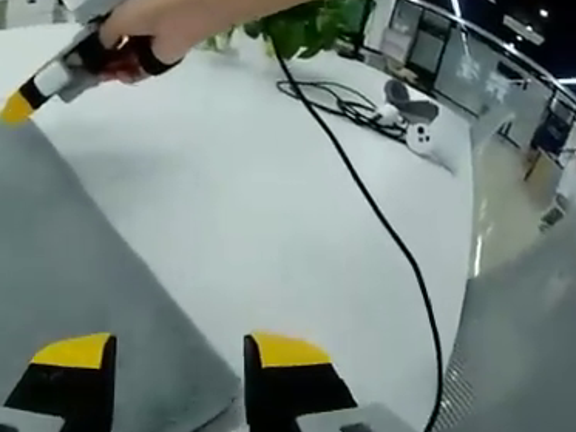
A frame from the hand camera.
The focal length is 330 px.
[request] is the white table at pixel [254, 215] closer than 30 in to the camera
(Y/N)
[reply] Y
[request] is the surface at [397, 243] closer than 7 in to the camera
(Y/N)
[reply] N
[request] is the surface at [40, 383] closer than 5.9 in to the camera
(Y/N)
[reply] Y
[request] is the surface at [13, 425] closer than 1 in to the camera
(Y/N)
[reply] N
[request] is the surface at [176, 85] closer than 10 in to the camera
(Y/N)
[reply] N
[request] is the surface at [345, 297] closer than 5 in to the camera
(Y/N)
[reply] N
